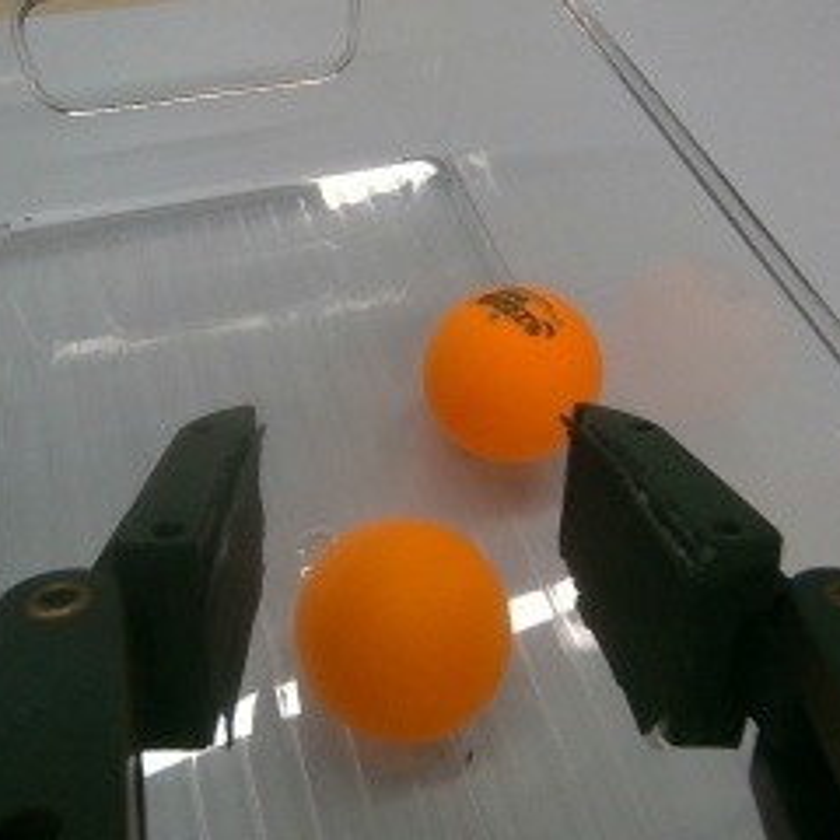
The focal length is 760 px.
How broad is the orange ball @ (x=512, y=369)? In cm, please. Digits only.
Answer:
3.8
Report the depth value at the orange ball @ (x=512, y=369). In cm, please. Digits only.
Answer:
16.0
